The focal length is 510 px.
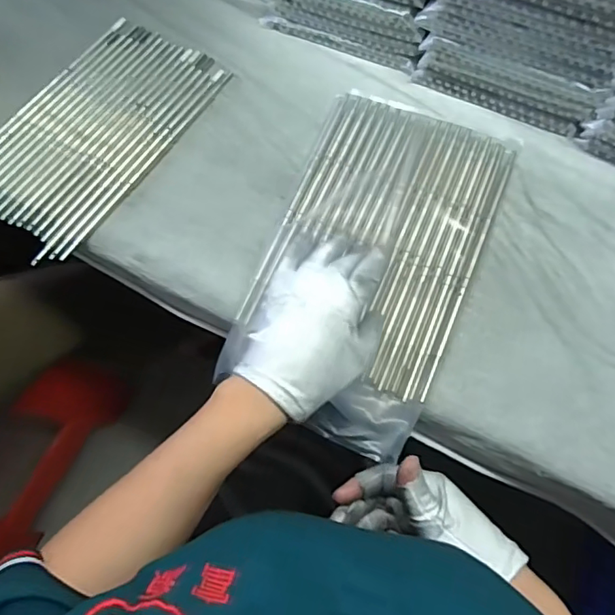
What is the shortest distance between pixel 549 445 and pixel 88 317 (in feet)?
2.07

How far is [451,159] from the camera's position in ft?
1.53

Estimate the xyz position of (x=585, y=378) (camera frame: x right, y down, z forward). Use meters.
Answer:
(0.216, 0.052, 0.406)

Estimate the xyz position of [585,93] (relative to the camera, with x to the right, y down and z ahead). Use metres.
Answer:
(0.251, -0.195, 0.437)

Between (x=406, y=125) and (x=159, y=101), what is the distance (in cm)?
26.0

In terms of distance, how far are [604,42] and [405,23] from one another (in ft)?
0.60

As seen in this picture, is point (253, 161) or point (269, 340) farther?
point (253, 161)

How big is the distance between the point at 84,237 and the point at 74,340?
1.148ft

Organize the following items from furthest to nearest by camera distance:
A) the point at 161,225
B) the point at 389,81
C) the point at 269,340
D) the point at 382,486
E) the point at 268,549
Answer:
the point at 389,81
the point at 161,225
the point at 382,486
the point at 269,340
the point at 268,549

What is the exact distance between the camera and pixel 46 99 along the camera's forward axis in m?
0.50

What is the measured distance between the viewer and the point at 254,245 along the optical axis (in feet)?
1.45

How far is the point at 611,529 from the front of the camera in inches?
15.78

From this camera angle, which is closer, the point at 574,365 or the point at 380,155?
the point at 574,365

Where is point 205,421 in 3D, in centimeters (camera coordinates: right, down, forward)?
(-6.8, 7.3, 34.7)

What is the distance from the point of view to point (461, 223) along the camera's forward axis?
17.40 inches

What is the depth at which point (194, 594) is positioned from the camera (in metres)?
0.25

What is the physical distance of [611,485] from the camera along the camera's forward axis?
1.248 feet

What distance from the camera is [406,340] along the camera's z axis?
409 mm

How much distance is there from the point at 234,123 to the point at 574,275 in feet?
1.14

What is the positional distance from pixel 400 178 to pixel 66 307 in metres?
0.52

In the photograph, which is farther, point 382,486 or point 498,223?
point 498,223

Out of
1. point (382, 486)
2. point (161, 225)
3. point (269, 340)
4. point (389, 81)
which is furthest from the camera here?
point (389, 81)

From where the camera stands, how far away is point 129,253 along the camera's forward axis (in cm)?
44.6
